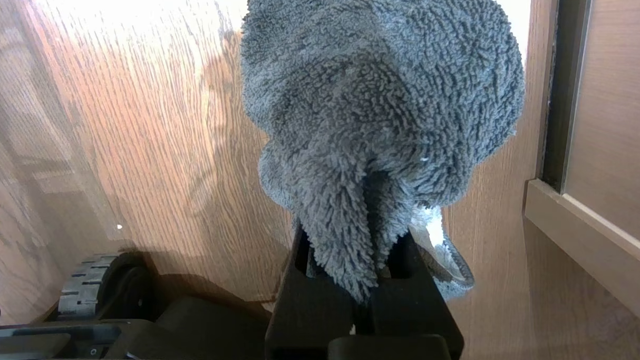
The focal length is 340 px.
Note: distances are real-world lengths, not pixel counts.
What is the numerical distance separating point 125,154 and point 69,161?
84 millimetres

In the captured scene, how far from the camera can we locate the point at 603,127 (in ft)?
1.15

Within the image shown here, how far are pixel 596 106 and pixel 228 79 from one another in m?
0.42

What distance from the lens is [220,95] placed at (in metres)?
0.44

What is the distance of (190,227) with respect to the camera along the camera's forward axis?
0.52 m

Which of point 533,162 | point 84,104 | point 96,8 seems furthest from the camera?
point 533,162

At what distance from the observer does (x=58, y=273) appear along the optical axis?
1.799 feet

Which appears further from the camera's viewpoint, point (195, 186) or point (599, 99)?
point (195, 186)

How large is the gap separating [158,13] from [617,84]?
0.50 m

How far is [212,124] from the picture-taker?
455 mm

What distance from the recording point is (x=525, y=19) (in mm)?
424

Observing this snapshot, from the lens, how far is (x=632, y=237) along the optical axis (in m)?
0.33

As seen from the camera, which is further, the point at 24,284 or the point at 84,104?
the point at 24,284

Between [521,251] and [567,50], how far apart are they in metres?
0.31

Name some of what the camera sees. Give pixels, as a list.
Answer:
- cloth (385, 99)

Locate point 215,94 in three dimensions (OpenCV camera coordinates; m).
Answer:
(-0.137, -0.112, 0.439)

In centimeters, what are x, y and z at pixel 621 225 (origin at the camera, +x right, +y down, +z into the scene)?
(31.0, 4.7, 34.5)

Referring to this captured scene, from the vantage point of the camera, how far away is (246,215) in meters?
0.51
